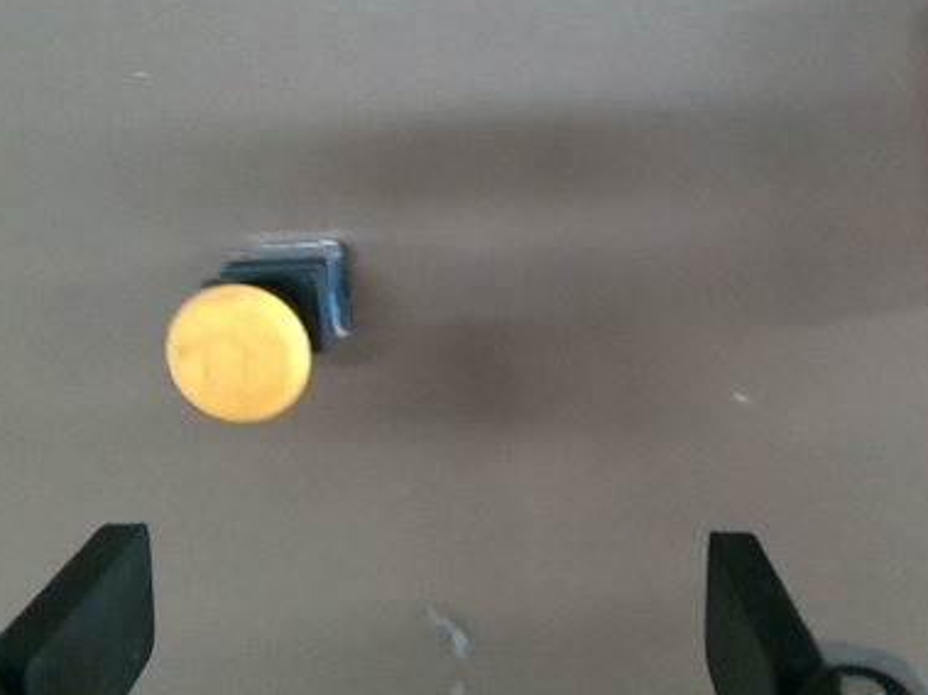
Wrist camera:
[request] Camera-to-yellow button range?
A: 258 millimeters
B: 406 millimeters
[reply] A
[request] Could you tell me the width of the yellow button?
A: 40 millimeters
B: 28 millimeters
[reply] A
